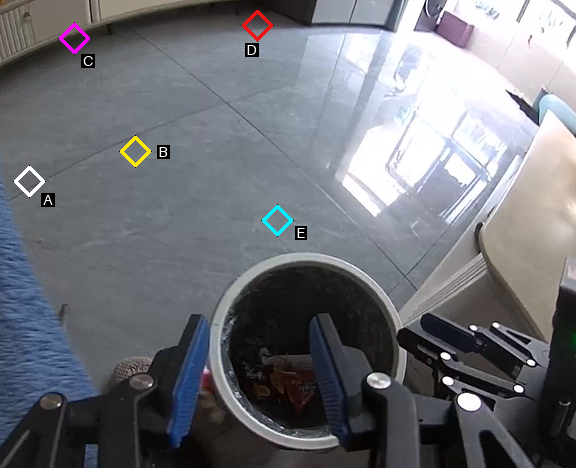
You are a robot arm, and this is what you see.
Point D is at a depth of 1.505 m.
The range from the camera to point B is 0.787 m.
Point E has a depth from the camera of 0.752 m.
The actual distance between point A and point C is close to 1.180 m.
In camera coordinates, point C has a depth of 1.184 m.
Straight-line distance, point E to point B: 0.452 m.
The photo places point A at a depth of 0.655 m.
